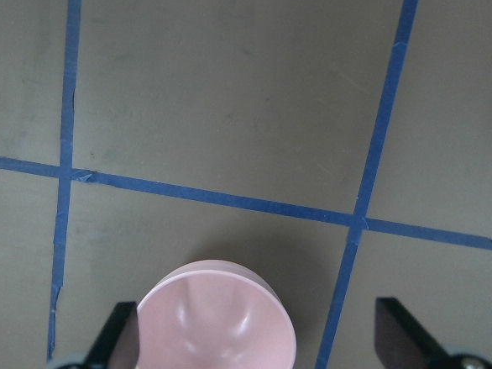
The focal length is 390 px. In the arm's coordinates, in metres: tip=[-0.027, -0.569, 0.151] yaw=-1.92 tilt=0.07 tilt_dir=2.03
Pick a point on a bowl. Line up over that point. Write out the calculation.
Bowl: at (215, 318)
Where the gripper would land: (251, 211)
Gap right in the picture ~ -0.032 m
Gap up in the picture ~ -0.094 m
Picture right, in the arm's axes = (cos(yaw), sin(yaw)) = (cos(-1.92), sin(-1.92)) = (-0.342, -0.940)
Picture up, in the arm's axes = (-sin(yaw), cos(yaw)) = (0.940, -0.342)
Move = gap right * picture right + gap up * picture up = -0.032 * (-0.342, -0.940) + (-0.094) * (0.940, -0.342) = (-0.077, 0.062) m
Goal = tip + move = (-0.027, -0.569) + (-0.077, 0.062) = (-0.104, -0.507) m
Length of the move = sqrt((-0.077)**2 + 0.062**2) = 0.099 m
Lined up before moving (within 0.02 m)? 0.099 >= 0.02, so no
